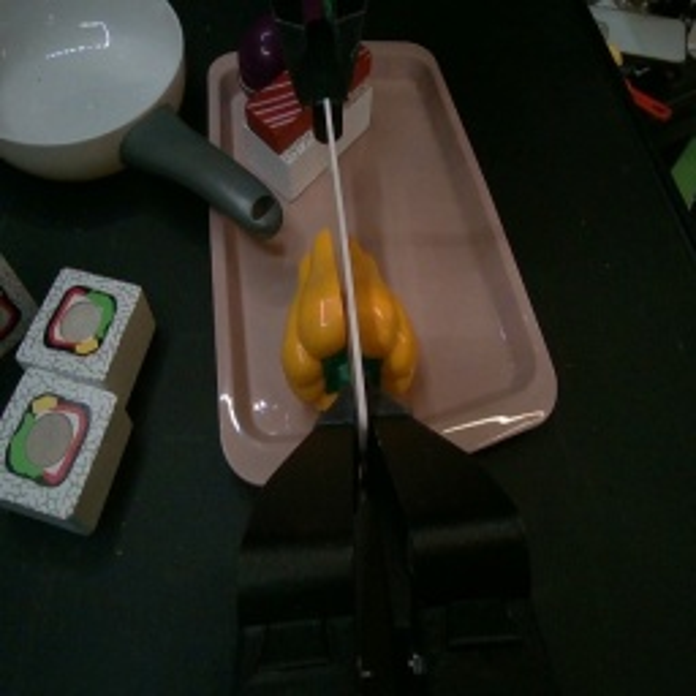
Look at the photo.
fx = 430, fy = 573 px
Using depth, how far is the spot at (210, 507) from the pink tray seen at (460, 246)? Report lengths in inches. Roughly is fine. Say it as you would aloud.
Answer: Six inches.
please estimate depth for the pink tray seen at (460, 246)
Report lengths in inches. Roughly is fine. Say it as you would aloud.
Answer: Nine inches.
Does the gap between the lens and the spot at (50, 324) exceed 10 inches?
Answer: No.
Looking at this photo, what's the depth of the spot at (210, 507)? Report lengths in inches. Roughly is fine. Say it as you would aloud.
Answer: Seven inches.
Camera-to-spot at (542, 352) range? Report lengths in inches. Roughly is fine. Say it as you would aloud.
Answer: Eight inches.
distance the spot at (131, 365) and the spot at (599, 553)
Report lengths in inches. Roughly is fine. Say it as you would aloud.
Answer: Eight inches.
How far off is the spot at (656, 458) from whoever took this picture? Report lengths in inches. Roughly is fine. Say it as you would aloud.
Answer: Eight inches.
